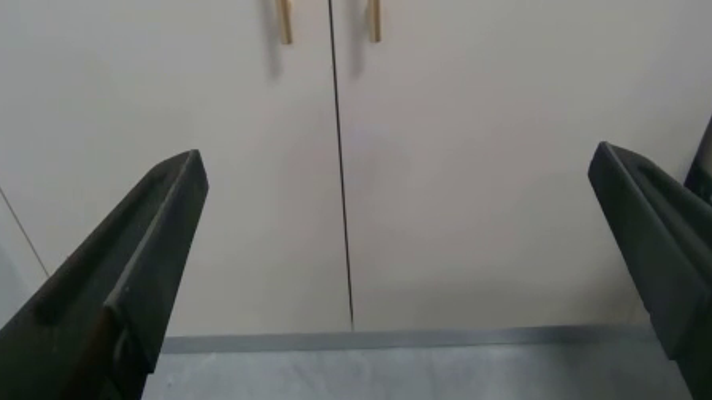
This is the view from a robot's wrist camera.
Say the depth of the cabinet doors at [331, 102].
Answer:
Maybe 55.0 cm.
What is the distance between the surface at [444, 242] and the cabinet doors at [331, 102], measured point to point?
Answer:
I'd say 25.4 cm.
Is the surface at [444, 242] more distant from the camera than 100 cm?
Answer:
no
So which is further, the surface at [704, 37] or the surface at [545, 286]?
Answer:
Probably the surface at [545, 286].
